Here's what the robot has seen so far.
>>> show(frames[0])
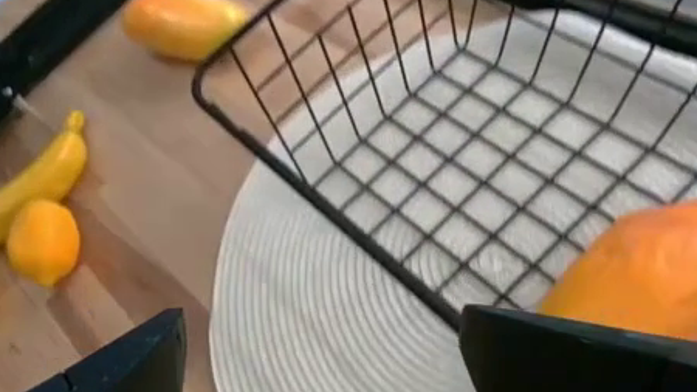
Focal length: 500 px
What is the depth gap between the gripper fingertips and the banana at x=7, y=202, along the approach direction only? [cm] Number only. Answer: 29.3
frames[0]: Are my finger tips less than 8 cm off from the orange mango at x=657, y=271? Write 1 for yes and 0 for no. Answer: 0
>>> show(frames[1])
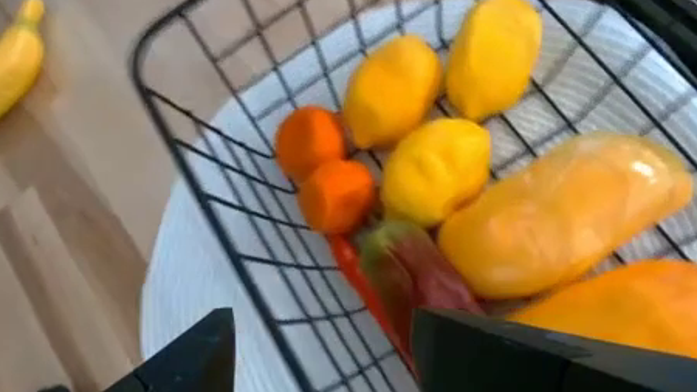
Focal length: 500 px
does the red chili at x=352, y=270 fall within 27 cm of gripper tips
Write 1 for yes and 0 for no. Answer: 1
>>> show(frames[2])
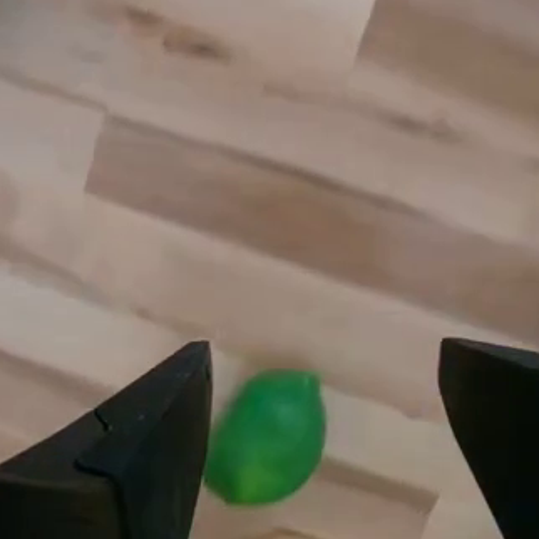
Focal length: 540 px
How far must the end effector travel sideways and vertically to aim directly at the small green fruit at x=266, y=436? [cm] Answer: left: 1.6; down: 8.7
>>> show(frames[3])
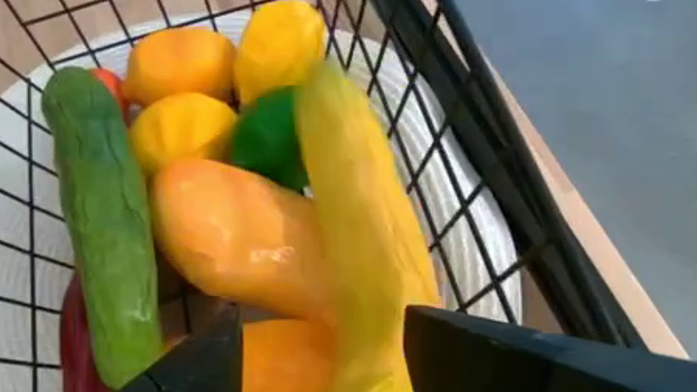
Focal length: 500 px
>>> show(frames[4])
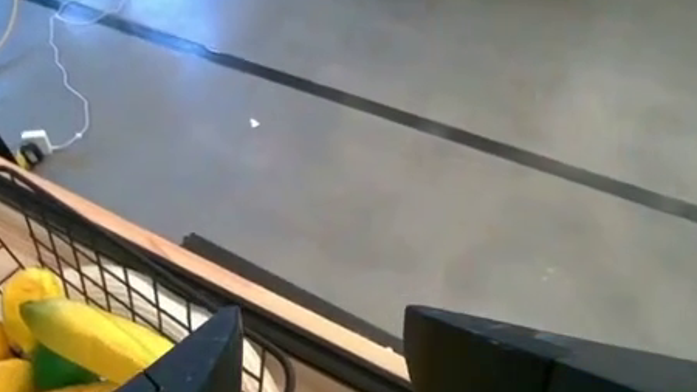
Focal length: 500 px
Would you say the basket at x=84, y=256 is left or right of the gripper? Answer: left
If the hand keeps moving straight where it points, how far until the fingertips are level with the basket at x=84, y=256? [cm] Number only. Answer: 33.3
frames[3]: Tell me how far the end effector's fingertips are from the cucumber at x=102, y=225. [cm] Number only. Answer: 12.7
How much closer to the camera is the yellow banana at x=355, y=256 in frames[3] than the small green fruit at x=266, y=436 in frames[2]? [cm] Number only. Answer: 3.3
